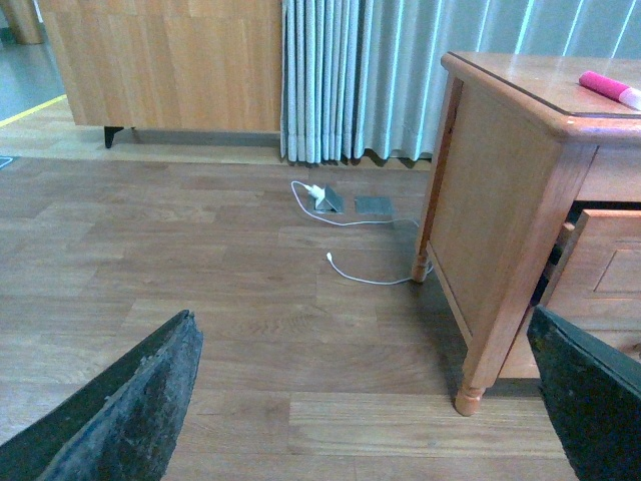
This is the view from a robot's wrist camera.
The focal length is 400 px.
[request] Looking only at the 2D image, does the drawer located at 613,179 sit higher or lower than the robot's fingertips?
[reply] Higher.
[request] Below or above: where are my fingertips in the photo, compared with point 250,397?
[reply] Above.
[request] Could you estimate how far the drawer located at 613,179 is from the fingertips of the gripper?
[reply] About 44.3 cm.
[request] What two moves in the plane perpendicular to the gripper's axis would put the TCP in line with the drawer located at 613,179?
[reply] Right by 29.9 cm, down by 8.1 cm.
